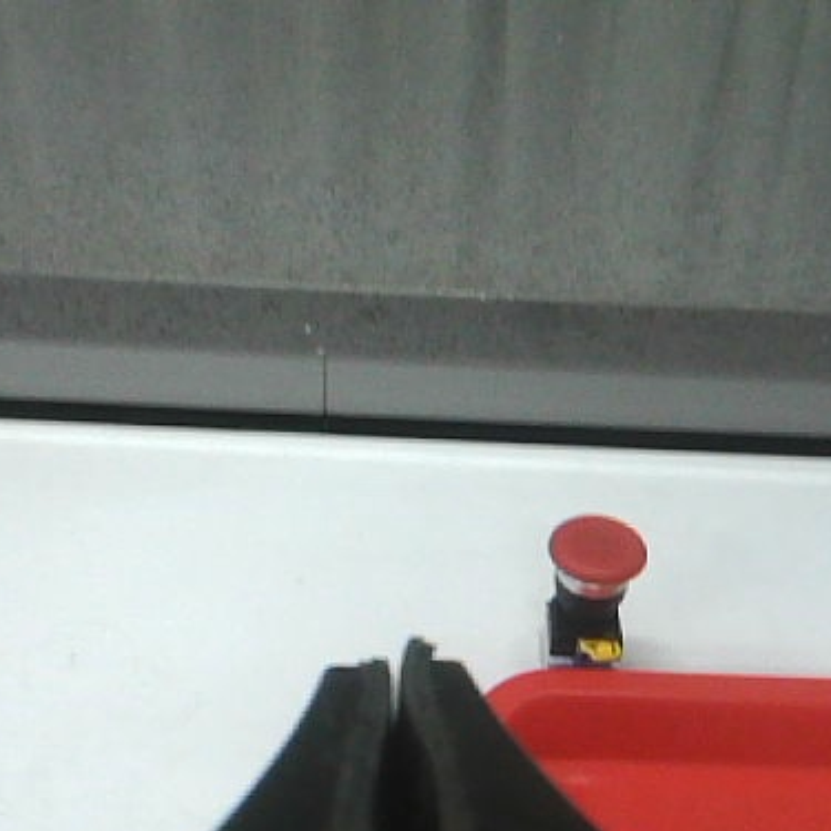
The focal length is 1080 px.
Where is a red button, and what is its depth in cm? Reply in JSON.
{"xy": [594, 548], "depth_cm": 42.4}
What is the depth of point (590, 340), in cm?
55.0
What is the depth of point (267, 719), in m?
0.448
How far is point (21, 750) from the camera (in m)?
0.434
